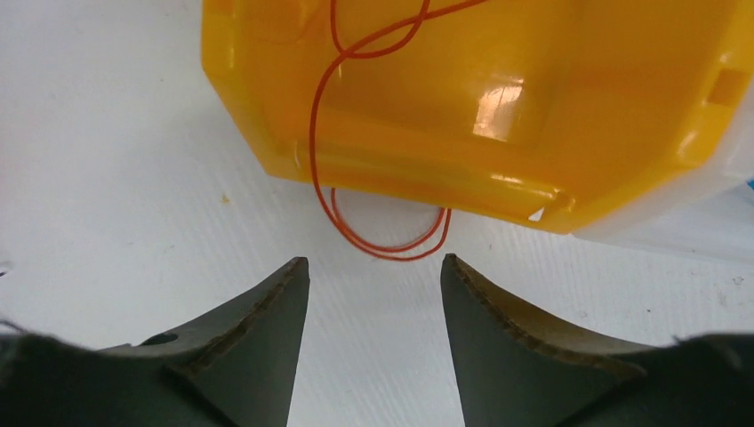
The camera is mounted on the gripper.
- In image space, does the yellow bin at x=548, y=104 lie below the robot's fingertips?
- No.
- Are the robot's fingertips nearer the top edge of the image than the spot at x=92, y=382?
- Yes.
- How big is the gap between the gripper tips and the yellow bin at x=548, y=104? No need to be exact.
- The fingertips are 4 inches from the yellow bin at x=548, y=104.
